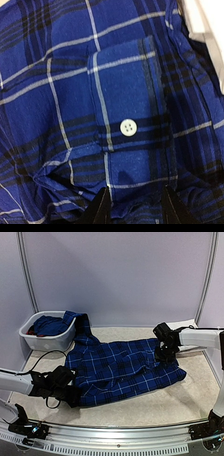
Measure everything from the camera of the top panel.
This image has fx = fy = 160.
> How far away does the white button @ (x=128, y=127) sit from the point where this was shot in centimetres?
12.3
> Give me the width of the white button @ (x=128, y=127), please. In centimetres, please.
1.3
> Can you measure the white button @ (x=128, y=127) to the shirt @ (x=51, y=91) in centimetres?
6.6
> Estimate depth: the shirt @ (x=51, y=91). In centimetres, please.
11.5
